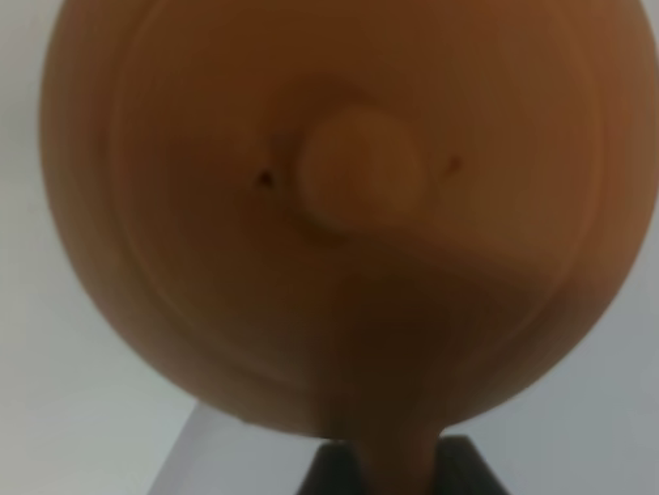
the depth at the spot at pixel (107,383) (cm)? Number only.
32.0
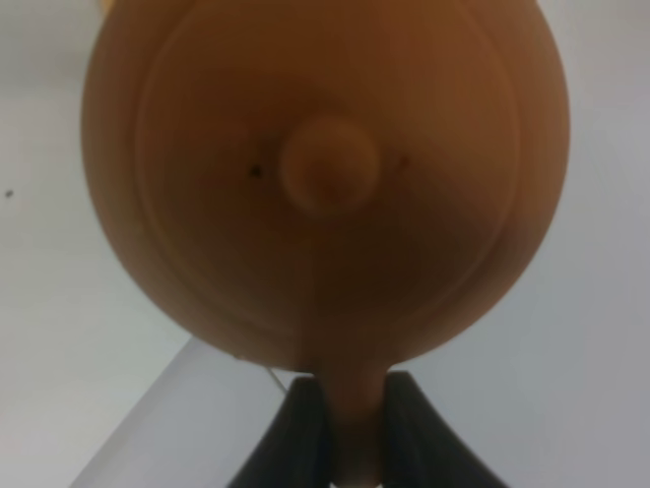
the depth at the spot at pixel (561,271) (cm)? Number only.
41.1
